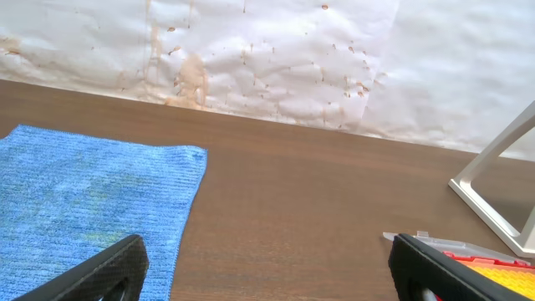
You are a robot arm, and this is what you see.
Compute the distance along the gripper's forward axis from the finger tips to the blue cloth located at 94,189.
19.8 cm more.
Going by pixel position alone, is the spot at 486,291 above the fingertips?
No.
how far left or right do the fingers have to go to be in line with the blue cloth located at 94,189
Maybe 22.5 cm left.
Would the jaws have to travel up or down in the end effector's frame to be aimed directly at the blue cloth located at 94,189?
Move down.
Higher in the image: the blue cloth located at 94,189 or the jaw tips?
The blue cloth located at 94,189 is higher in the image.
